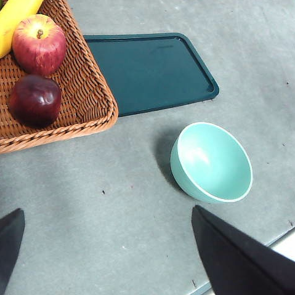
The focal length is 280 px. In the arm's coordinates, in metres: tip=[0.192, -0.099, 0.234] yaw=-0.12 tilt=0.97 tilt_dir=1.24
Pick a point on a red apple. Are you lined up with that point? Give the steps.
Red apple: at (39, 44)
Spot straight below the gripper: (49, 283)
Error right in the picture ≈ -0.054 m
Error up in the picture ≈ 0.256 m
Picture right, in the arm's axes = (cos(yaw), sin(yaw)) = (cos(-0.12), sin(-0.12)) = (0.993, -0.120)
Picture up, in the arm's axes = (-sin(yaw), cos(yaw)) = (0.120, 0.993)
Move = error right · picture right + error up · picture up = -0.054 · (0.993, -0.120) + 0.256 · (0.120, 0.993) = (-0.023, 0.261) m
Goal = tip + move = (0.192, -0.099) + (-0.023, 0.261) = (0.169, 0.162) m
Length of the move = √((-0.023)² + 0.261²) = 0.262 m
Lined up (within 0.02 m)? 0.262 ≥ 0.02, so no
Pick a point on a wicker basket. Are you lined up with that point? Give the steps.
Wicker basket: at (92, 97)
Spot straight below the gripper: (49, 283)
Error right in the picture ≈ 0.025 m
Error up in the picture ≈ 0.221 m
Picture right, in the arm's axes = (cos(yaw), sin(yaw)) = (cos(-0.12), sin(-0.12)) = (0.993, -0.120)
Picture up, in the arm's axes = (-sin(yaw), cos(yaw)) = (0.120, 0.993)
Move = error right · picture right + error up · picture up = 0.025 · (0.993, -0.120) + 0.221 · (0.120, 0.993) = (0.051, 0.216) m
Goal = tip + move = (0.192, -0.099) + (0.051, 0.216) = (0.243, 0.117) m
Length of the move = √(0.051² + 0.216²) = 0.222 m
Lined up (within 0.02 m)? 0.222 ≥ 0.02, so no
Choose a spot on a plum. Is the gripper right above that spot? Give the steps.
Plum: at (35, 100)
Spot straight below the gripper: (49, 283)
Error right in the picture ≈ -0.047 m
Error up in the picture ≈ 0.179 m
Picture right, in the arm's axes = (cos(yaw), sin(yaw)) = (cos(-0.12), sin(-0.12)) = (0.993, -0.120)
Picture up, in the arm's axes = (-sin(yaw), cos(yaw)) = (0.120, 0.993)
Move = error right · picture right + error up · picture up = -0.047 · (0.993, -0.120) + 0.179 · (0.120, 0.993) = (-0.025, 0.183) m
Goal = tip + move = (0.192, -0.099) + (-0.025, 0.183) = (0.167, 0.084) m
Length of the move = √((-0.025)² + 0.183²) = 0.185 m
Lined up (within 0.02 m)? 0.185 ≥ 0.02, so no
